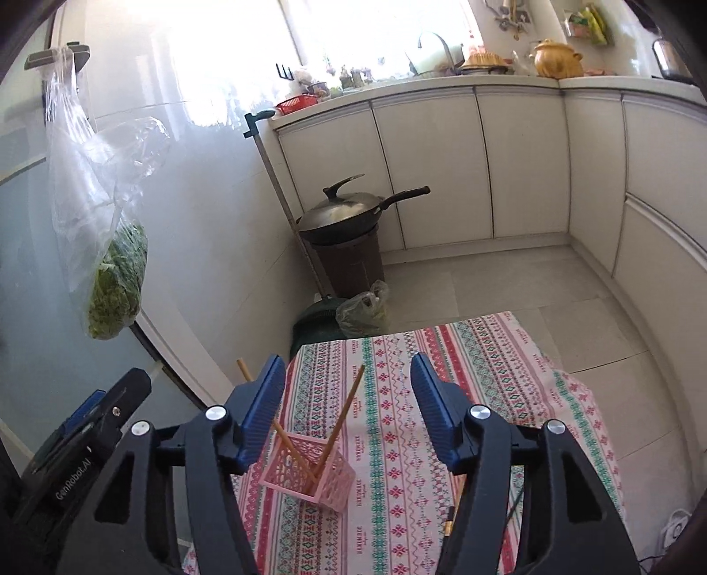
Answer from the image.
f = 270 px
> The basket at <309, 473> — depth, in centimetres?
27.7
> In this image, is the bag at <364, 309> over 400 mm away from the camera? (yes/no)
Yes.
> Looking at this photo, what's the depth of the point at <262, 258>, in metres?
0.839
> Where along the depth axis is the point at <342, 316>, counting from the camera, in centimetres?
82.8
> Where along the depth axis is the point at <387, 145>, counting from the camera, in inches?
36.2
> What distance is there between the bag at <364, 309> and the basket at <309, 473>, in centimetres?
57.5
